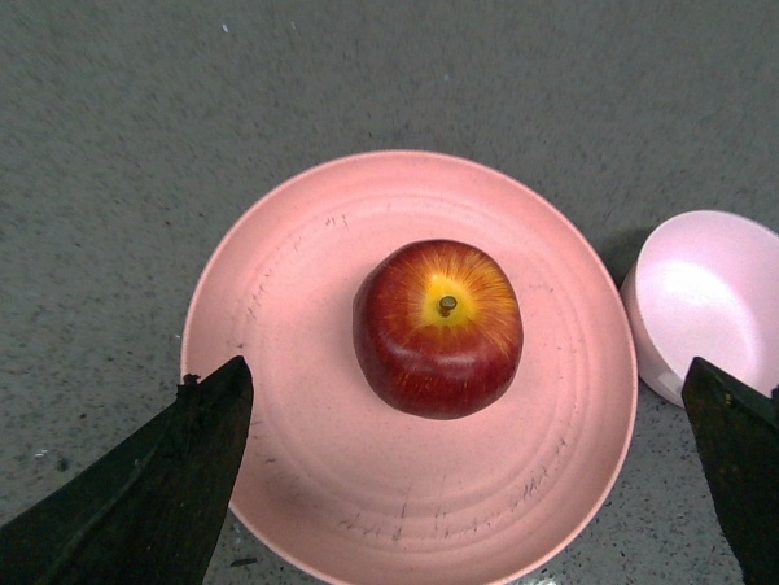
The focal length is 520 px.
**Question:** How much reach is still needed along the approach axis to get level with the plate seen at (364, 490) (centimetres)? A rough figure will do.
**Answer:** 8 cm

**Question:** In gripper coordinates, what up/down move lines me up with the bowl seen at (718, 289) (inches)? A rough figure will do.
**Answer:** Down 4 in

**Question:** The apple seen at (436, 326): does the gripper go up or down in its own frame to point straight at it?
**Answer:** Down

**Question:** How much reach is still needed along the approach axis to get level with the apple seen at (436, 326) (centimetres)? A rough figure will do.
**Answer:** 9 cm

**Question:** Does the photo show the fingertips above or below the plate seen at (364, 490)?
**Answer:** Above

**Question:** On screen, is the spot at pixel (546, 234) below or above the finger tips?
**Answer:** Above

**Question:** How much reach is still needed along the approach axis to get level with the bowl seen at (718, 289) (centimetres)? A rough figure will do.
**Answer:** 20 cm

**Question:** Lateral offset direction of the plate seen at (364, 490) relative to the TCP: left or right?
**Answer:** Left

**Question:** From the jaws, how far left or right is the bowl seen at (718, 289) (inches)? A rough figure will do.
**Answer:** Right 7 in

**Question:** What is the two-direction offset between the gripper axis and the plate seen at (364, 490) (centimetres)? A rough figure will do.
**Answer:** Left 3 cm; down 14 cm

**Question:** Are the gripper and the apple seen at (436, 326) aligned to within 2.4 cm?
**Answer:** Nope

